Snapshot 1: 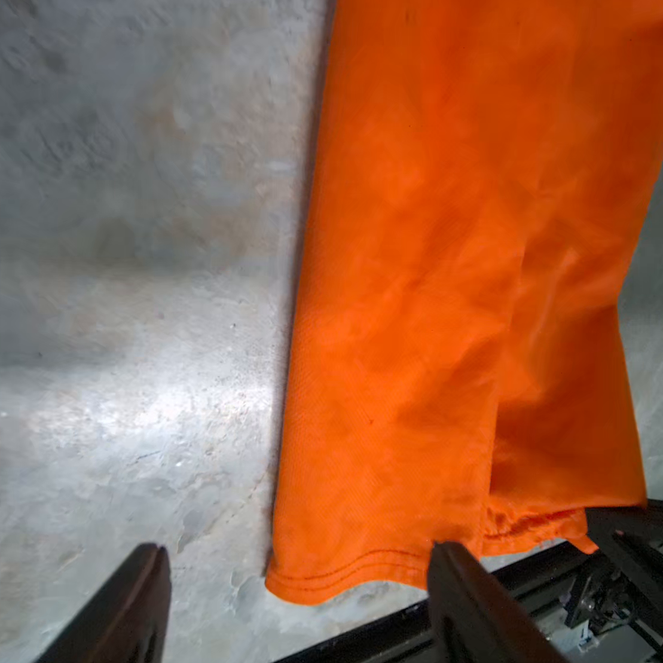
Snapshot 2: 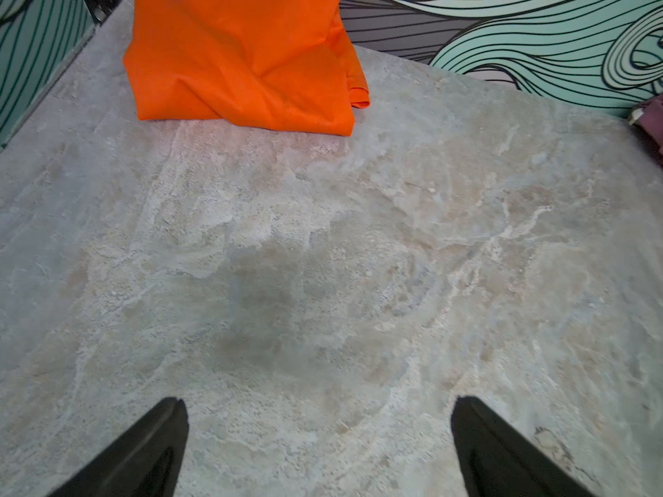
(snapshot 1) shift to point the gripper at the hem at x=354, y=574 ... right by 1.1 inches, then down by 4.2 inches
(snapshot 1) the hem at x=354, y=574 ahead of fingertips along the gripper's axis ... 2.7 inches
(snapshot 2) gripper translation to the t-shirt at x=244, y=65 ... left by 2.8 inches, then up by 4.6 inches, then forward by 9.8 inches
